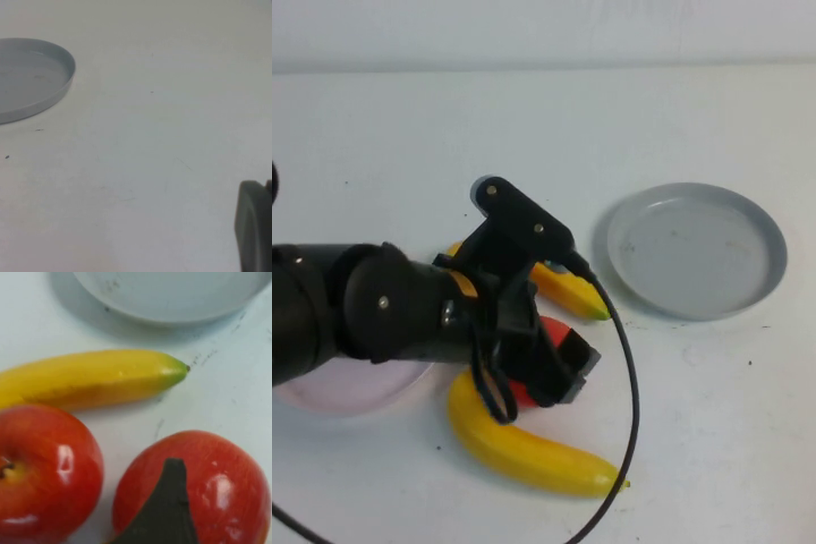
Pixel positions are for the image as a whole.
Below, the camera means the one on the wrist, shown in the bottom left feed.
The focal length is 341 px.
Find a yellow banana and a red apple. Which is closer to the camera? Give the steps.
Yellow banana: at (85, 380), depth: about 22.1 cm
Red apple: at (204, 490), depth: about 14.6 cm
Comparison: 14.6 < 22.1
Closer to the camera: red apple
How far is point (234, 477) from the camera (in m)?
0.152
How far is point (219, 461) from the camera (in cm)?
15.5
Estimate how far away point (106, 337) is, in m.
0.276
